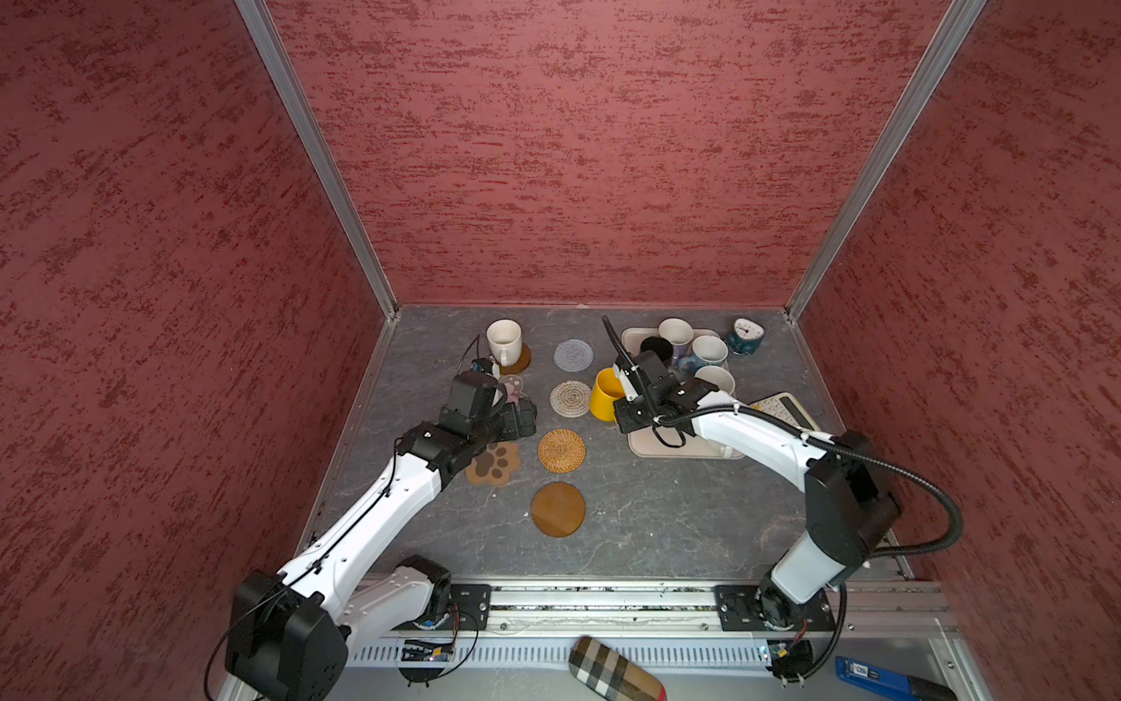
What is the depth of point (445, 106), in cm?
84.2
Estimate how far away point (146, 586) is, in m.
0.563
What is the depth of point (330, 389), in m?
0.997
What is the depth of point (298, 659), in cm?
38.4
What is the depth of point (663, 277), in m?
1.184
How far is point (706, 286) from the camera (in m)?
1.205
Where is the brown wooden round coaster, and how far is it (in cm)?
(559, 509), 87.1 cm
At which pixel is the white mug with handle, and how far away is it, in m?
(504, 336), 1.070 m
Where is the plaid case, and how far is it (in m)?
(586, 653), 0.690 m
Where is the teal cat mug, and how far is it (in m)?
(745, 338), 1.113 m
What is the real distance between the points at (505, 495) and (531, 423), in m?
0.251
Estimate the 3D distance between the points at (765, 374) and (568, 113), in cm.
78.4
